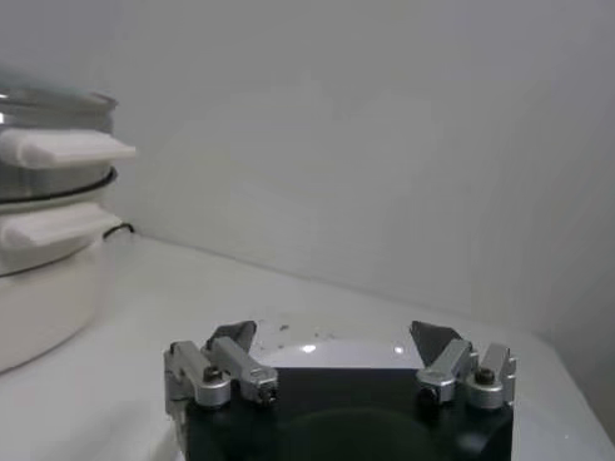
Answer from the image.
[request] Is the spot at pixel <55, 303> less than 10 inches out from the lens? Write 1 for yes and 0 for no.
[reply] 0
[request] Say the depth of the spot at pixel <204, 108>.
[reply] 23.7 inches
[request] Estimate how far from the lens the spot at pixel <594, 51> is.
[reply] 18.0 inches
[request] how far between the spot at pixel <55, 303> and the spot at pixel <204, 108>
[reply] 13.8 inches
[request] I'd like to know which is nearer the camera: the spot at pixel <202, 226> or the spot at pixel <471, 248>.
[reply] the spot at pixel <471, 248>
